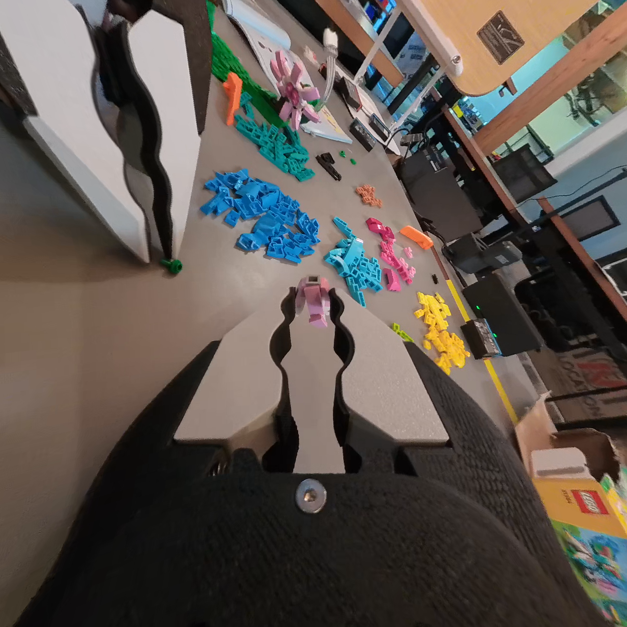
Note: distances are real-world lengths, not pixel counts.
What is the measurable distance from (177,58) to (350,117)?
49.2 centimetres

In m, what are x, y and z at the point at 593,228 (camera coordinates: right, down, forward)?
(2.008, -0.608, 1.888)

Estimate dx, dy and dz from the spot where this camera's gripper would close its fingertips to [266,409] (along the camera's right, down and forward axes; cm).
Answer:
(-1.2, 3.9, -8.3)

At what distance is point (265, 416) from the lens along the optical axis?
0.069 m

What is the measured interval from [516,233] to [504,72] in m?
1.171

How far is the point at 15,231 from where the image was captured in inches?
4.47

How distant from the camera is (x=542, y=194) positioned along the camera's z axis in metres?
3.104

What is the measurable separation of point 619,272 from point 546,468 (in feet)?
7.470

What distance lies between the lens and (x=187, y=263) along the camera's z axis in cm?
15.8

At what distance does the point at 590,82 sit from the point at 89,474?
5.631 meters

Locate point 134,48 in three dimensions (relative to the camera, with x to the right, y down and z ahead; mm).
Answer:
(-71, -105, 105)

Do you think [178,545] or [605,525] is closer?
[178,545]

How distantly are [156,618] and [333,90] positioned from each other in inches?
26.38

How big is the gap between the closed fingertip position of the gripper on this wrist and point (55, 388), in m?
0.119

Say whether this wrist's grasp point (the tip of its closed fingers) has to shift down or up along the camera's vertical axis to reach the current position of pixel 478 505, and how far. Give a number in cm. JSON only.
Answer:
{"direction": "down", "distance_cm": 5.1}

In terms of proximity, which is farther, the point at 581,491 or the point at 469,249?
the point at 469,249

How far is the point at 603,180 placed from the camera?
2764 mm

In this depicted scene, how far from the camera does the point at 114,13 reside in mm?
112

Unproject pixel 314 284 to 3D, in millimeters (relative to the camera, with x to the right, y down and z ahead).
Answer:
(0, -15, 139)

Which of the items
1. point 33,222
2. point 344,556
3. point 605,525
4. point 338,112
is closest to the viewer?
point 344,556

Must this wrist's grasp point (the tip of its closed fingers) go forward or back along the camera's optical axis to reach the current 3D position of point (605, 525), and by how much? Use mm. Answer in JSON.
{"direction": "forward", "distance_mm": 99}

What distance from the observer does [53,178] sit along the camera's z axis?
132mm

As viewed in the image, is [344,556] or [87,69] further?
[87,69]

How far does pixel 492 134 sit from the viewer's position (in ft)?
7.754

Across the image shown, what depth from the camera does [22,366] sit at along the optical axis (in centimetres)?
9.7

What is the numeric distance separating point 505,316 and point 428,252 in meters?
0.155

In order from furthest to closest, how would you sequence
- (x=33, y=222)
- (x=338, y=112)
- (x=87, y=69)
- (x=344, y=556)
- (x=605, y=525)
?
(x=338, y=112) > (x=605, y=525) > (x=33, y=222) > (x=87, y=69) > (x=344, y=556)
